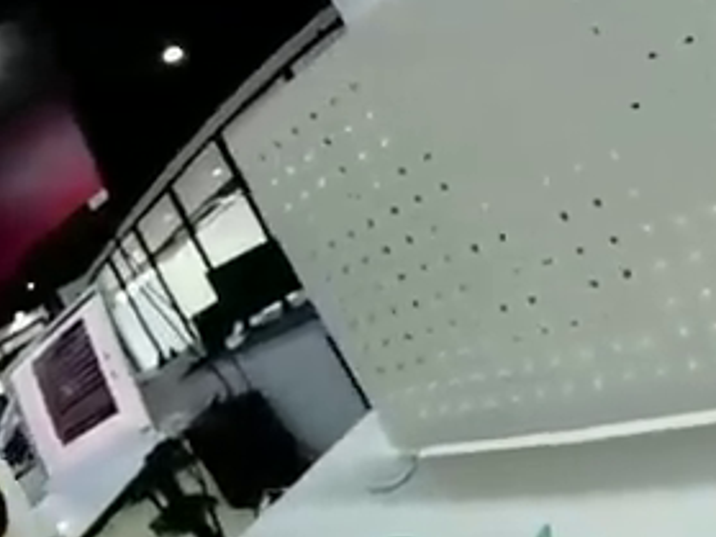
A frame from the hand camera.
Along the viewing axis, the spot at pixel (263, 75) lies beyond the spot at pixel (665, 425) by 3.82 m.
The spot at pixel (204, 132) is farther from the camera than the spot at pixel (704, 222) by 4.49 m.
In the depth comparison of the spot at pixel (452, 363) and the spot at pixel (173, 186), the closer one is the spot at pixel (452, 363).
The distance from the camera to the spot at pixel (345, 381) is 2.24 m.
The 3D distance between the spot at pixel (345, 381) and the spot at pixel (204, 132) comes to 3.38 m.
